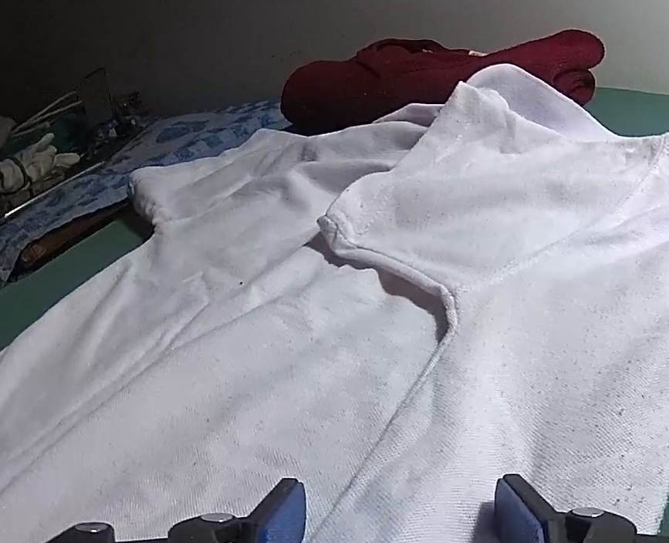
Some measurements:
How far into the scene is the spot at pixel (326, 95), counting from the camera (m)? Close to 0.534 m.
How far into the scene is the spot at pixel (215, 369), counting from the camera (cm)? Close to 24.3 cm.
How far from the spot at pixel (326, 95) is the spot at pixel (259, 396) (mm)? roughly 381 mm
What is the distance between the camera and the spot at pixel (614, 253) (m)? The depth is 0.246 m.
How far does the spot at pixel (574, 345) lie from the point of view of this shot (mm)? Close to 205 mm.
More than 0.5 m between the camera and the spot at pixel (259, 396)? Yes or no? no
